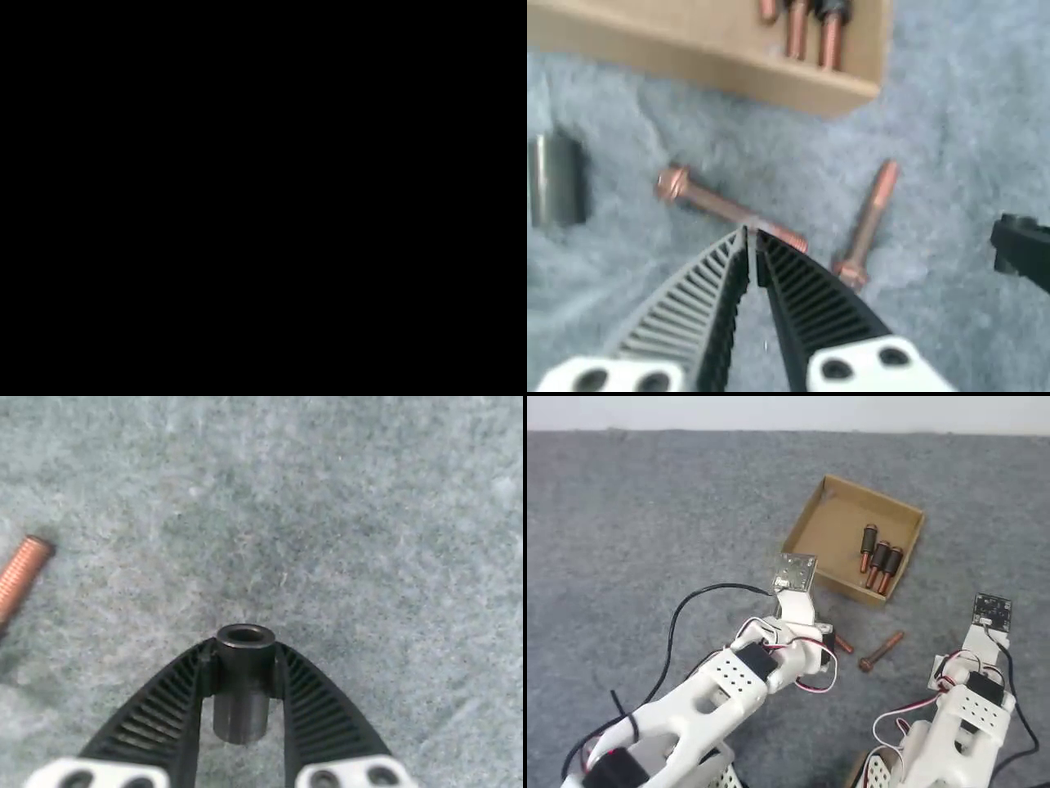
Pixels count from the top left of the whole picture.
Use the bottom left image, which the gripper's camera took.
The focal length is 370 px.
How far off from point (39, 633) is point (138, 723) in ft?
0.230

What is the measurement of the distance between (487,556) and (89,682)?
0.508 ft

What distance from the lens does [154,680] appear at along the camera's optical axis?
0.335 ft

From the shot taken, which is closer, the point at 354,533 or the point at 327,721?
the point at 327,721

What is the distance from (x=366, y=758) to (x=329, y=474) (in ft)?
0.315

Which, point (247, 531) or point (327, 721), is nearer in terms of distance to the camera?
point (327, 721)

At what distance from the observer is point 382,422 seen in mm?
134

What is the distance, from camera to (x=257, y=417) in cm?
13.2

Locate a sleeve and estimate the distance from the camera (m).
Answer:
[243,710], 0.117 m

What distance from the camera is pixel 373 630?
13.9 cm

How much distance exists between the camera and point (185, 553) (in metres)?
0.133

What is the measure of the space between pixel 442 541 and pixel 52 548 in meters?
0.142

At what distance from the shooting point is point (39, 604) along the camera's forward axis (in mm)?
131

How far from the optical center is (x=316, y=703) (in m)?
0.096

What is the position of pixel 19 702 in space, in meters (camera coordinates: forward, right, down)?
(0.132, -0.089, 0.040)

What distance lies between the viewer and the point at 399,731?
14.3cm

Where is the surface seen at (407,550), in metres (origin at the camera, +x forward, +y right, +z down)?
(0.138, 0.052, -0.016)
